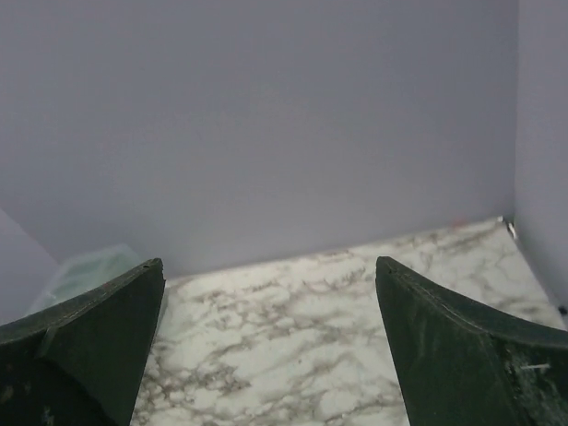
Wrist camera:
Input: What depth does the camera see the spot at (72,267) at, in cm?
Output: roughly 88.8 cm
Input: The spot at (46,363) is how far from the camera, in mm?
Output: roughly 75 mm
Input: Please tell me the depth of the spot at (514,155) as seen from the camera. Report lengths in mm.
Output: roughly 719 mm
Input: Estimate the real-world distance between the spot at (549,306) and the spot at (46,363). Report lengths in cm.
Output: roughly 75.7 cm
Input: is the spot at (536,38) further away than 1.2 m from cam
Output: no
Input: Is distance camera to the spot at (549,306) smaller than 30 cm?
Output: no
